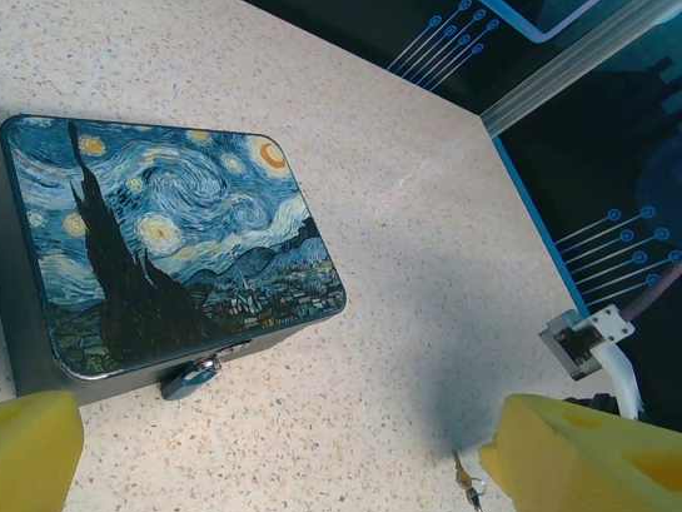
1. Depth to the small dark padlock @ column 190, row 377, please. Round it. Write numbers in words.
twenty-six centimetres
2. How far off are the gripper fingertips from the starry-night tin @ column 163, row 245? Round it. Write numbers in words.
sixteen centimetres
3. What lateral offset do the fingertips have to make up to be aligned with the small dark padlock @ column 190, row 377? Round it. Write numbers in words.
left by five centimetres
